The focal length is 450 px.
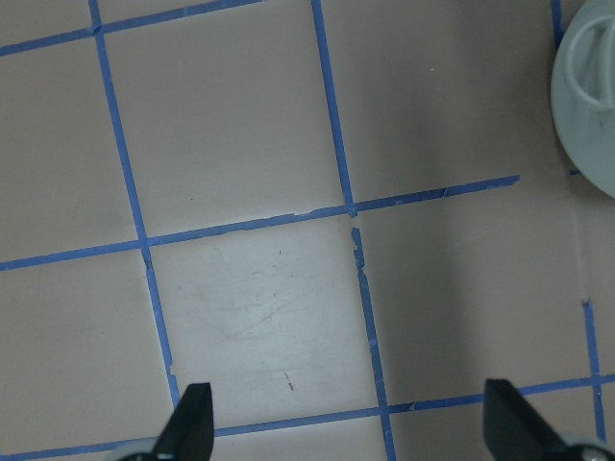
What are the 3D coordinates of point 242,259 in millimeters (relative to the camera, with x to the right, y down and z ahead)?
(-82, 34, 509)

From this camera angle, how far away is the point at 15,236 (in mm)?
517

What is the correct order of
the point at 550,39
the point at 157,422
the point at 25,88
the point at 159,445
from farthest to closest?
the point at 157,422 > the point at 25,88 > the point at 550,39 > the point at 159,445

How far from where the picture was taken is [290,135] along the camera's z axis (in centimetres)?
48.7

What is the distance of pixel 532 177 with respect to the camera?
1.580ft

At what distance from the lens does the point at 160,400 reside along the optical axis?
536 millimetres

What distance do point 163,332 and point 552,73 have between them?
0.508 meters

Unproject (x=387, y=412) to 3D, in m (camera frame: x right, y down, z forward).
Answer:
(0.084, 0.213, 0.524)

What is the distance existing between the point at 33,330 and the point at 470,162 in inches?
21.25

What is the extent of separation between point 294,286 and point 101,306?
0.749 feet

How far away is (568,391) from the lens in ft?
1.675

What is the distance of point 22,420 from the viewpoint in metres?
0.548

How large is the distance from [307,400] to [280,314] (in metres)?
0.109

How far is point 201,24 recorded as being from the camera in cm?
47.5

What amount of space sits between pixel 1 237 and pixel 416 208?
1.562ft

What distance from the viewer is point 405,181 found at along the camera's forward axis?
489mm

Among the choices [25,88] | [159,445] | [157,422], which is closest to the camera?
[159,445]

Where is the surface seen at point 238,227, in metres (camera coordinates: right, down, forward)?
(-0.086, -0.003, 0.504)

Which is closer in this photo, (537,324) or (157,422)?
(537,324)

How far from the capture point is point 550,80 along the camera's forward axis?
18.38 inches

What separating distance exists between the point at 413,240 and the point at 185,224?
0.255 meters

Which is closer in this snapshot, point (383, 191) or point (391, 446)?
point (383, 191)

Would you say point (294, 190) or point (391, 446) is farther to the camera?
point (391, 446)
